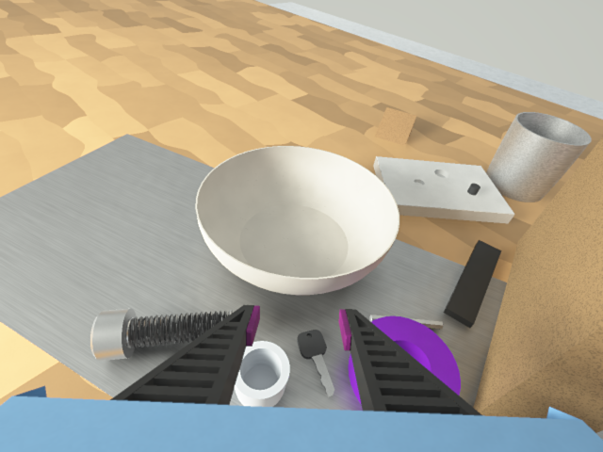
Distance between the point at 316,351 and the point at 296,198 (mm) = 164
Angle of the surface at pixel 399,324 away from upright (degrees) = 90
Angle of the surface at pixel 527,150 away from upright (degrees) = 1
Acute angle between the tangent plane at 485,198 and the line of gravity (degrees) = 90
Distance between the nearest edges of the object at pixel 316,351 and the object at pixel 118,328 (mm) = 46
